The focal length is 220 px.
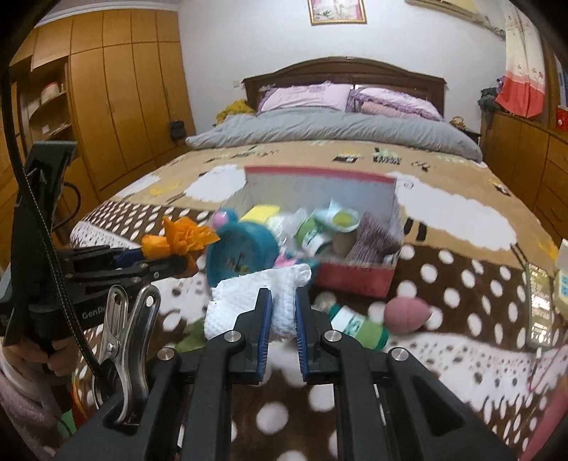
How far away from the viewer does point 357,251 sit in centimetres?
24.3

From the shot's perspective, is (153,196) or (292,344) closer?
(292,344)

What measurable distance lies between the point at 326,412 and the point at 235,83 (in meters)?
2.81

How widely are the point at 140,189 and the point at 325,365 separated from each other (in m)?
0.94

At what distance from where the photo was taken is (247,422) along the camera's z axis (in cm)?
13.7

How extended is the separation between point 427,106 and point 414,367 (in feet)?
6.03

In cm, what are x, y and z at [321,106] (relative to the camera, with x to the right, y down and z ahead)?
(25.9, -94.3, 134.2)

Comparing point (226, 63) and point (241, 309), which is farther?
point (226, 63)

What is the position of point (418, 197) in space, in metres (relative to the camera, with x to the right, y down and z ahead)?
(0.296, -0.091, 0.416)

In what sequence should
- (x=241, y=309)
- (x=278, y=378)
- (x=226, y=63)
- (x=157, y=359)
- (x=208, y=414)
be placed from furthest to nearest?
(x=226, y=63) > (x=278, y=378) > (x=241, y=309) > (x=157, y=359) > (x=208, y=414)

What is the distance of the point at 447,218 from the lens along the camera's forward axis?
1.123ft

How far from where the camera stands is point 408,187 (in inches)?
18.10

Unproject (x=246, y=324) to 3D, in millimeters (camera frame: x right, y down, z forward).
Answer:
(-17, 38, 90)

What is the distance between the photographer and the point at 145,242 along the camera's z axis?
0.16m

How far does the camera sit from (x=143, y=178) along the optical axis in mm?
900

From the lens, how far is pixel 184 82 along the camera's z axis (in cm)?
211.2

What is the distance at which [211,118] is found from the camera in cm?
244.2

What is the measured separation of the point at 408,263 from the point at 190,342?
0.29 meters

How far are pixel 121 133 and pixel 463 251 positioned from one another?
2.60 meters

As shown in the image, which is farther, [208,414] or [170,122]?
[170,122]

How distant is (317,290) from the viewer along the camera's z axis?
0.26 metres

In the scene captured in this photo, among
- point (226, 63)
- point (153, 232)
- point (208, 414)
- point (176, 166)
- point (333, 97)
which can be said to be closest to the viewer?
point (208, 414)

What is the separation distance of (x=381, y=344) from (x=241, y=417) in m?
0.14
